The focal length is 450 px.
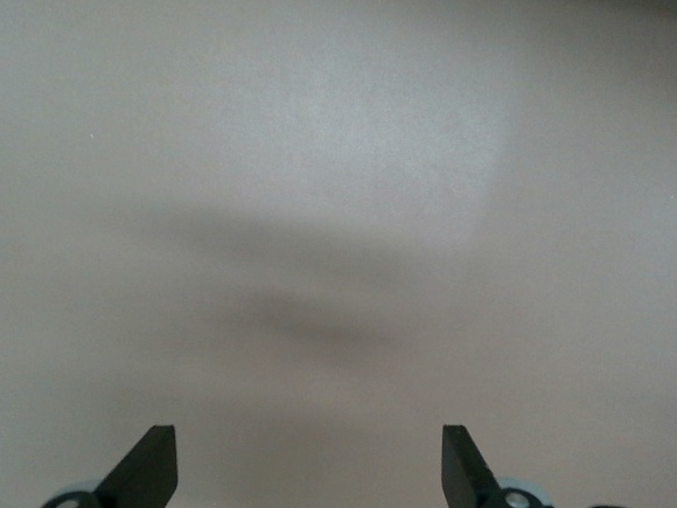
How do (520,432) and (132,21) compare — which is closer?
(132,21)

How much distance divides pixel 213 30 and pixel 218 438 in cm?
41.0

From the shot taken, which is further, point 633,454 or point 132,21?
point 633,454

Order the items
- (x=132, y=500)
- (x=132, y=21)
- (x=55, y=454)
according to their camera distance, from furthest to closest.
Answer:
(x=55, y=454) → (x=132, y=21) → (x=132, y=500)

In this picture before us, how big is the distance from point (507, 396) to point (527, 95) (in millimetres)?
308

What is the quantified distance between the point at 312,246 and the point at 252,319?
3.82 inches

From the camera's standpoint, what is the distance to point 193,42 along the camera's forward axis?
42.0 cm

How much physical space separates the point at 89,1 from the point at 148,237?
0.22 meters

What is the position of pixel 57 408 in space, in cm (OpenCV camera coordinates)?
(-30.0, 16.4, 47.5)

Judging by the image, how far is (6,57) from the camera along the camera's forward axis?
420 millimetres

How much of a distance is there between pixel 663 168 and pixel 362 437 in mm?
410

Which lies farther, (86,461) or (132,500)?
(86,461)

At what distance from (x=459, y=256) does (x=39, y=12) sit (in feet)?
1.49

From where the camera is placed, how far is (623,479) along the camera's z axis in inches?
19.58

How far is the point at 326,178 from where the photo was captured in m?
0.44

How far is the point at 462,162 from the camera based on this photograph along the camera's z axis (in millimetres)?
440

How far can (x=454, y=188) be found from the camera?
444 millimetres

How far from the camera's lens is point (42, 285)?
454 mm

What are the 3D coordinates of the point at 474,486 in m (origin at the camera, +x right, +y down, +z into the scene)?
(0.034, 0.059, 0.113)

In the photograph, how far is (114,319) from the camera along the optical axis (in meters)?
0.46

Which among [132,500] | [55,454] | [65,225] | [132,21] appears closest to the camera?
[132,500]

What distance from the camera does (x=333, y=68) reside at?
0.42 m

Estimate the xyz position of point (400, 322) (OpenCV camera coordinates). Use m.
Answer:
(0.064, 0.071, 0.465)
